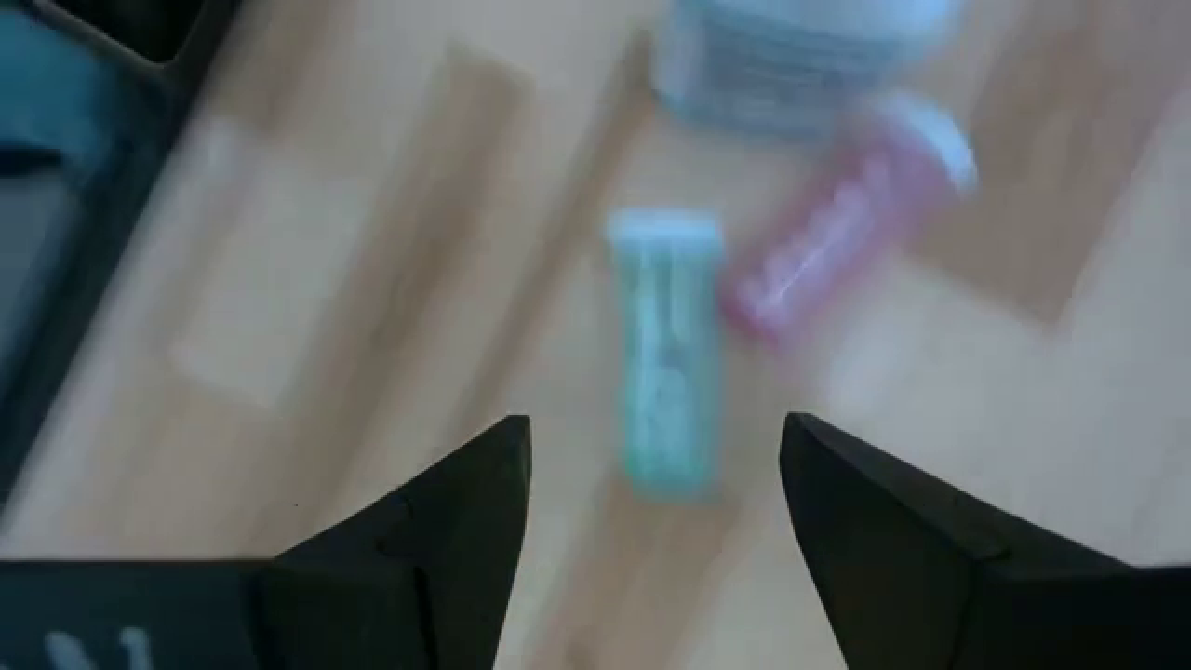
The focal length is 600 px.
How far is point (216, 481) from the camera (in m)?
0.159
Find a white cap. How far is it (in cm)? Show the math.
Location: (903, 105)
Endpoints: (891, 93), (977, 173)
Size in the image = √((977 − 891)² + (173 − 93)²) = 117 px
Real size ≈ 3.0 cm
Depth = focal length × real size / size in the image = 600 × 3.0 / 117 = 15.4 cm
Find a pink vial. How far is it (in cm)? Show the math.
Location: (899, 177)
Endpoints: (725, 312), (954, 121)
Size in the image = √((954 − 725)² + (312 − 121)²) = 298 px
Real size ≈ 7.8 cm
Depth = focal length × real size / size in the image = 600 × 7.8 / 298 = 15.7 cm
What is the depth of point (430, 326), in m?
0.158
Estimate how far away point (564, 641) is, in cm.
15.5
